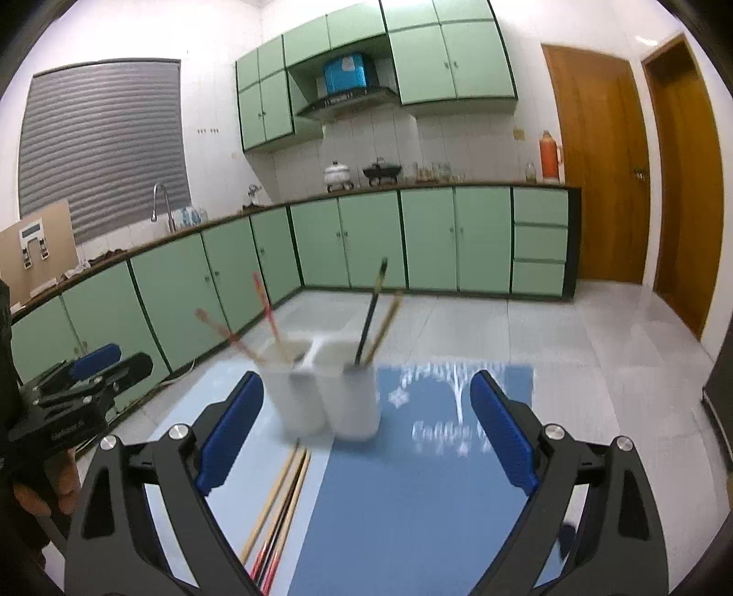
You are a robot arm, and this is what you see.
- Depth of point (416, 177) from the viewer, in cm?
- 180.8 centimetres.
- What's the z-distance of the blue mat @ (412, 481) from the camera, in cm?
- I'd estimate 27.1 centimetres.
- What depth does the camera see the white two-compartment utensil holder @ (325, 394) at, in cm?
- Its depth is about 31.5 centimetres.
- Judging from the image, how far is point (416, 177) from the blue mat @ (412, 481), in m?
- About 1.888 metres apart.
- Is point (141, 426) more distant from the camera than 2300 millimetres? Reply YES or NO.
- NO
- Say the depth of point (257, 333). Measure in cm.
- It's roughly 180.2 centimetres from the lens.
